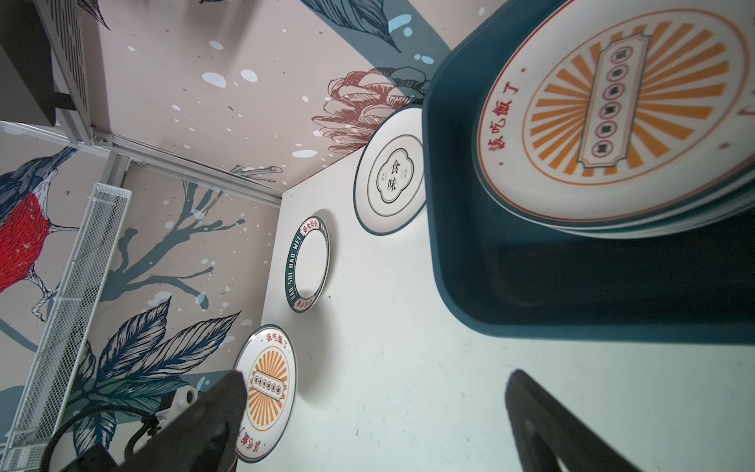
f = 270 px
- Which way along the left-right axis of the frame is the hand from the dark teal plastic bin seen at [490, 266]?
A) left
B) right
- A) left
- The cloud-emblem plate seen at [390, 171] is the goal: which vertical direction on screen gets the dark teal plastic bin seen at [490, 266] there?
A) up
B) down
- A) up
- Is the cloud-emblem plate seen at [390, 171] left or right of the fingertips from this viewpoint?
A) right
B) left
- A) right
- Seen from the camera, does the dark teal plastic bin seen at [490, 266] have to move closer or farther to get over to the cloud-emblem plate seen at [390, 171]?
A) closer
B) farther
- B) farther
